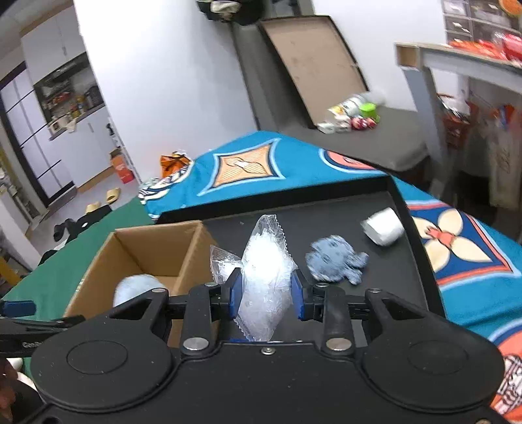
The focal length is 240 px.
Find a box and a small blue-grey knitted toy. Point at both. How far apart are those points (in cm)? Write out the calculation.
Box: pixel (98, 264), depth ≈ 25.2 cm
Small blue-grey knitted toy: pixel (336, 258), depth ≈ 27.5 cm
Gap in the image plane ≈ 29.7 cm
Depth gap = 27.5 - 25.2 = 2.3 cm
Straight-line distance = sqrt(gap in the image plane^2 + depth gap^2) = sqrt(29.7^2 + 2.3^2) = 29.8 cm
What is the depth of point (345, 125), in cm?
65.0
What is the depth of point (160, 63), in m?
1.17
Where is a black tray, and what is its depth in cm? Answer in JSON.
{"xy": [414, 235], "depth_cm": 25.7}
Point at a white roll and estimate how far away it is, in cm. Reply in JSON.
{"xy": [383, 227], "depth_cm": 27.3}
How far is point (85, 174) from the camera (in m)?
2.12
